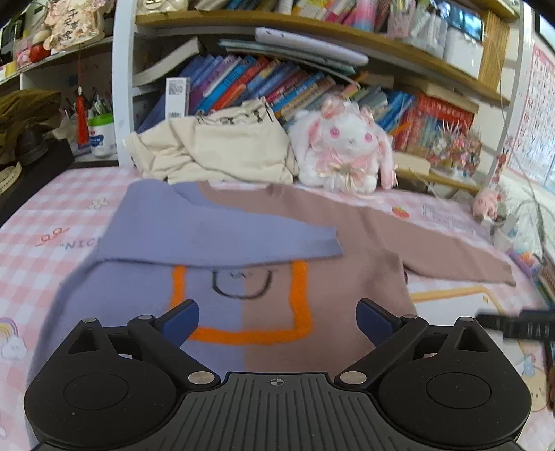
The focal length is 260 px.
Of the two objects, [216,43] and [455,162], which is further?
[455,162]

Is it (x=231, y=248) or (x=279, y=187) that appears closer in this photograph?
(x=231, y=248)

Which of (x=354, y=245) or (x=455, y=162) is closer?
(x=354, y=245)

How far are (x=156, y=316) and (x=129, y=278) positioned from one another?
62mm

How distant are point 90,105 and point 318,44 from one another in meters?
0.636

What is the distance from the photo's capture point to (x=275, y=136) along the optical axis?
47.2 cm

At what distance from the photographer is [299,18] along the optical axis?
34.2 centimetres

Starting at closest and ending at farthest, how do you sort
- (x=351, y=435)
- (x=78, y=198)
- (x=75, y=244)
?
(x=351, y=435), (x=75, y=244), (x=78, y=198)

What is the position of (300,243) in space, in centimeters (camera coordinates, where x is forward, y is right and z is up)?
(31.3, 2.7, -0.4)

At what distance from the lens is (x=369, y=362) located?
0.218ft

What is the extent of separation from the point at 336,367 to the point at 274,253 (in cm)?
14.5

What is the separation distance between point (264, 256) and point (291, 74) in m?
0.412

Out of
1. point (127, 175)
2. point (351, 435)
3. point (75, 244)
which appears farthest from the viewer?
point (127, 175)

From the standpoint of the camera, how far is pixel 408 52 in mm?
374

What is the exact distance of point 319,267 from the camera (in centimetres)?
28.8

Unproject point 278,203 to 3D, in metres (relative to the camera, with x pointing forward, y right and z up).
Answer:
(0.397, 0.000, 0.056)

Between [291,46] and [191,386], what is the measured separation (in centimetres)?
51.7

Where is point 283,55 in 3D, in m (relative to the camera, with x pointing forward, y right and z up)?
(0.416, 0.009, 0.361)

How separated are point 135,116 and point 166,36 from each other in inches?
8.53

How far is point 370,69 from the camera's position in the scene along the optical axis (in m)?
0.513

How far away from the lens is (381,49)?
429 mm

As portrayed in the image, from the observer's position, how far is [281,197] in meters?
0.408

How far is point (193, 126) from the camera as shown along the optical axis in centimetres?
44.5
